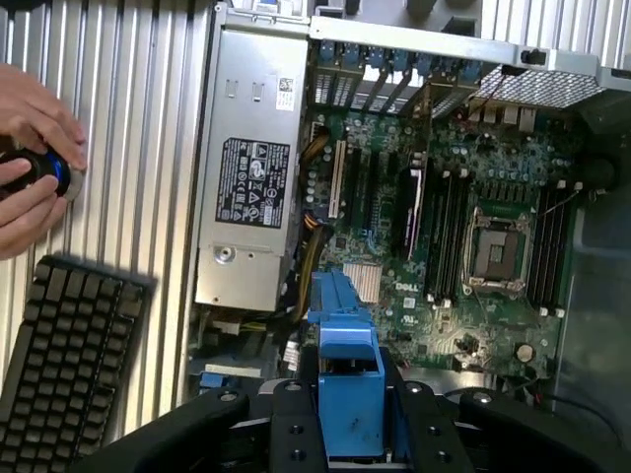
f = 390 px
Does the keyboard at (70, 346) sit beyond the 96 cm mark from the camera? No.
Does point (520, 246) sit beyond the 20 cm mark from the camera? Yes.
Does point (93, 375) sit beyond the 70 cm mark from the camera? No.
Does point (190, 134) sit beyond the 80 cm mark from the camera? No.
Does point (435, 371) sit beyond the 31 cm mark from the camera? Yes.
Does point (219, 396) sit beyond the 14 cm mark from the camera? No.
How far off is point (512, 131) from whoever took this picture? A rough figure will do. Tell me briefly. Estimated at 44 cm.
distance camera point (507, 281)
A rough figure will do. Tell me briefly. Approximately 46 cm.
